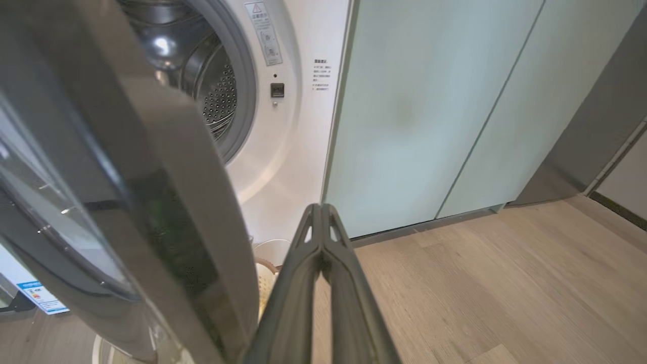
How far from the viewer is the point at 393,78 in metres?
0.439

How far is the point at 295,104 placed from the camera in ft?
1.362

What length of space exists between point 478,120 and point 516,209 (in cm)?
71.9

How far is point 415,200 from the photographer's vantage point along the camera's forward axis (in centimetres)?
69.7

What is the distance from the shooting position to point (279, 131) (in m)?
0.435

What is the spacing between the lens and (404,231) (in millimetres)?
864

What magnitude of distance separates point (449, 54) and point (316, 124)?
0.281 m

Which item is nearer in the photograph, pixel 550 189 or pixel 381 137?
pixel 381 137

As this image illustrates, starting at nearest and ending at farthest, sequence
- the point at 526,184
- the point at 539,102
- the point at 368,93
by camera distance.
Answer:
the point at 368,93, the point at 539,102, the point at 526,184

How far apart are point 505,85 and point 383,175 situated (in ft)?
1.144

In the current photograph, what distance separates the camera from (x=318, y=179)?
1.690 feet

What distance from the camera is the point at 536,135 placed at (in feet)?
2.422

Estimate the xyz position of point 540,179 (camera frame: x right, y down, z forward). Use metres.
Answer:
(0.853, 0.013, 0.950)

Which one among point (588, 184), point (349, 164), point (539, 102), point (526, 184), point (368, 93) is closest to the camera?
point (368, 93)

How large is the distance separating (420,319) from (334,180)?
16.39 inches

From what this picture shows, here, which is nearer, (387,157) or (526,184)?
(387,157)

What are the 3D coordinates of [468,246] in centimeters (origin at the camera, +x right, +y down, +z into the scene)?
(49.7, 24.2, 84.1)

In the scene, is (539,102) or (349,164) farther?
(539,102)

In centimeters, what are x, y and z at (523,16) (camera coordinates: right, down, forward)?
(39.4, -31.6, 46.3)

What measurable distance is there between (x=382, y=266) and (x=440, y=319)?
0.192 m

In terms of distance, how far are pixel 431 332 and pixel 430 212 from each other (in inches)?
13.02

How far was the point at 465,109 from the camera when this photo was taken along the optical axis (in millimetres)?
555

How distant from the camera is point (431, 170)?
25.34 inches
